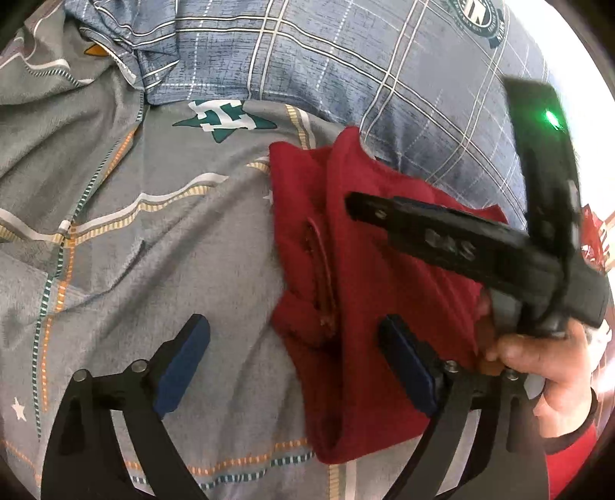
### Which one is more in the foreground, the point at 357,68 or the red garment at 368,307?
The red garment at 368,307

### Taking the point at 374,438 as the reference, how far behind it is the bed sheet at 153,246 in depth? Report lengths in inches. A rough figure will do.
1 in

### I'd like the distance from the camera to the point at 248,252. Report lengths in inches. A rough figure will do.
5 in

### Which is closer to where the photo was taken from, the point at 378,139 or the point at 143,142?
The point at 143,142

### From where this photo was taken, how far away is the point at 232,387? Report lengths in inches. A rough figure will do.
4 in

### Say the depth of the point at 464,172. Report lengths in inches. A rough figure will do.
12 in

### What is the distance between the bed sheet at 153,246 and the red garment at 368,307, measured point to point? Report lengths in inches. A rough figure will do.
5 in

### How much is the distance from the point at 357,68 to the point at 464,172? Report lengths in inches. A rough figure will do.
9 in

